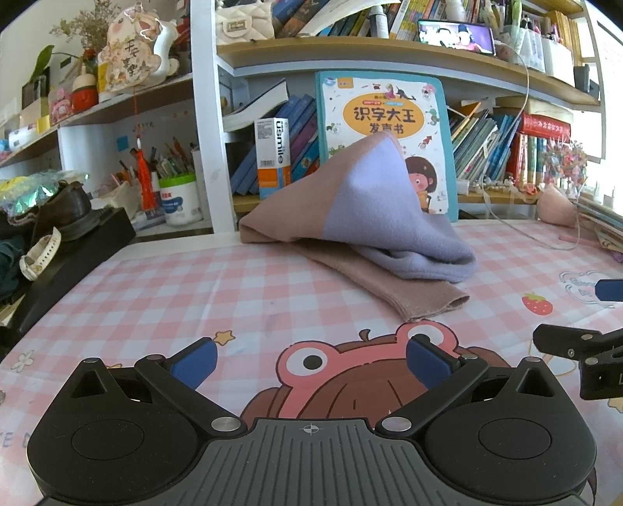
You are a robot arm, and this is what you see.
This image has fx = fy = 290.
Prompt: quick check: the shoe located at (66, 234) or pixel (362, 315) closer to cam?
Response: pixel (362, 315)

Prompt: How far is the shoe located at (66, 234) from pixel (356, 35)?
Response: roughly 25.5 inches

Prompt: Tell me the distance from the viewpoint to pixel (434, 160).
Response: roughly 18.3 inches

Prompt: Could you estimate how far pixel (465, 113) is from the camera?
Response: roughly 19.5 inches

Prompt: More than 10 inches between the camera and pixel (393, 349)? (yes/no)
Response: no

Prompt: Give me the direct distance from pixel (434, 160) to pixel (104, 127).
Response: roughly 33.7 inches

